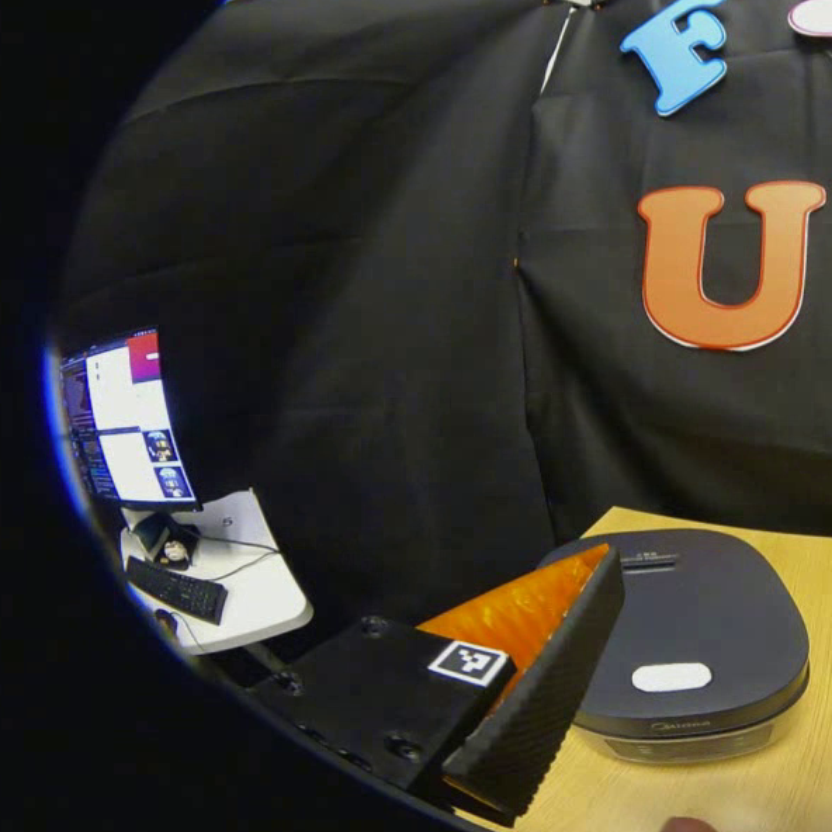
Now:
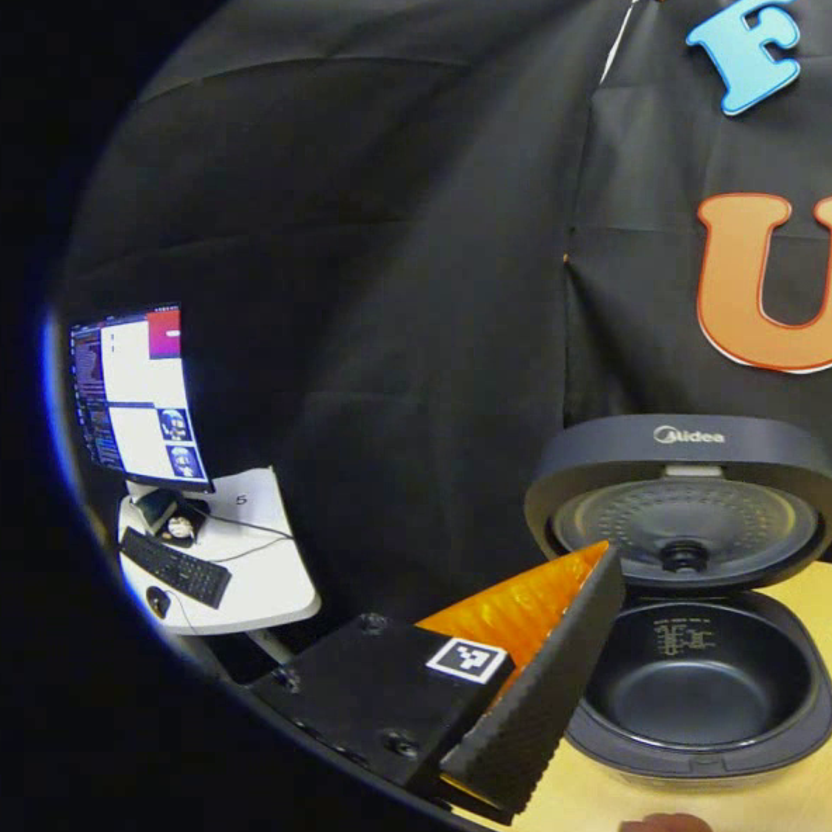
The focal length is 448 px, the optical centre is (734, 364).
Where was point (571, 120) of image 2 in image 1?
[514, 130]
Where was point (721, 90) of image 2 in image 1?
[654, 93]
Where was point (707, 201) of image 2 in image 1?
[645, 197]
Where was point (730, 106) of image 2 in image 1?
[663, 107]
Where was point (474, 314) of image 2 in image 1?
[433, 320]
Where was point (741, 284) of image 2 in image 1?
[681, 272]
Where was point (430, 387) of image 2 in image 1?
[397, 394]
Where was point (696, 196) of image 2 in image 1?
[635, 193]
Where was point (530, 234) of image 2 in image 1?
[481, 240]
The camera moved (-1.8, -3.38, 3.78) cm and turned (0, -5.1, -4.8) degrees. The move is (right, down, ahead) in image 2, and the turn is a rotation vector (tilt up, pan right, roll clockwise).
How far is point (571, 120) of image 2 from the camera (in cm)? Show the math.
Match in image 1: (514, 130)
Lens distortion: too large to triangulate
Depth by eye ~ 75.7 cm
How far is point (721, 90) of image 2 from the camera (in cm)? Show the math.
Match in image 1: (654, 93)
Lens distortion: too large to triangulate
Depth by eye ~ 68.1 cm
